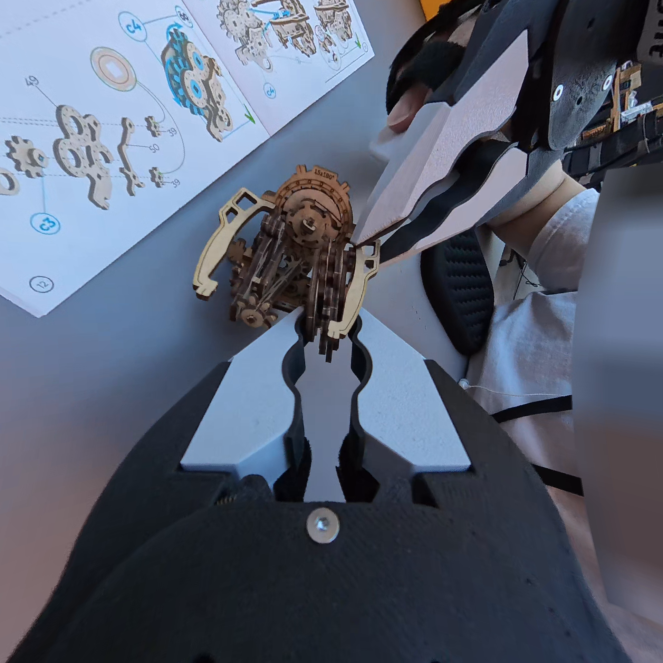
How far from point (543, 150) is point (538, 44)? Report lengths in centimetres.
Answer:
5.2 cm
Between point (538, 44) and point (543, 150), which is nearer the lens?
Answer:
Point (538, 44)
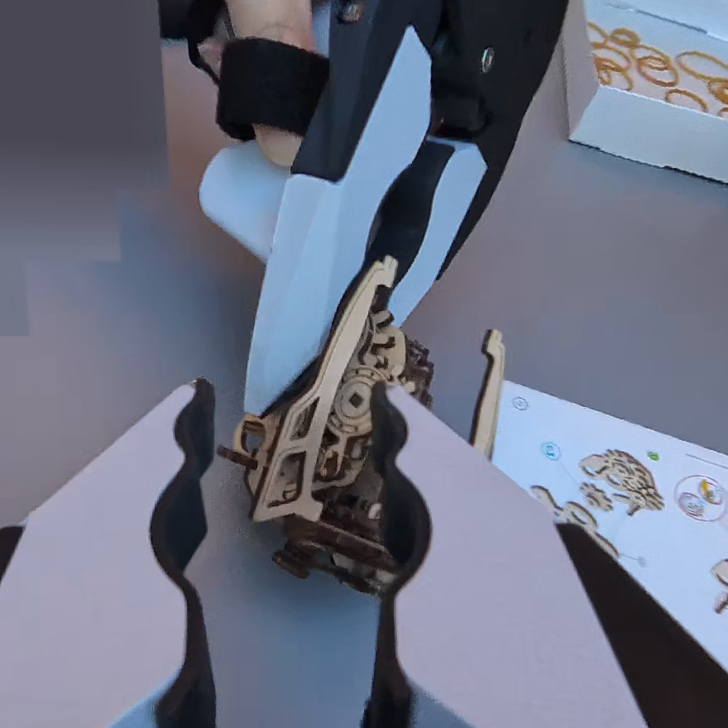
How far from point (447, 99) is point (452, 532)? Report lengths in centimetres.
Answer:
15.6 cm
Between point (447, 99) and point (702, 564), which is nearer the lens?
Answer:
Point (447, 99)
